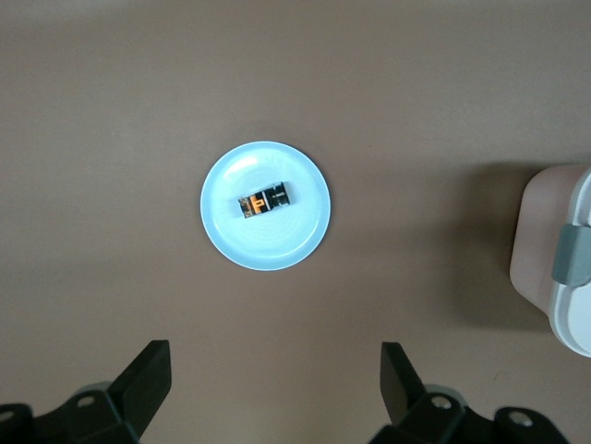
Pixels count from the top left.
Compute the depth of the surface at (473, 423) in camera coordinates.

Somewhere near 10.2 cm.

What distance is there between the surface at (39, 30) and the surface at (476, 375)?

About 82.5 cm, straight-line.

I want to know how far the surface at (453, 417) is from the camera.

Approximately 9.8 cm.

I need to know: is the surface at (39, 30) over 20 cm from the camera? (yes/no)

Yes.

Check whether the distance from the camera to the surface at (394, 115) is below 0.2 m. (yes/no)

No.

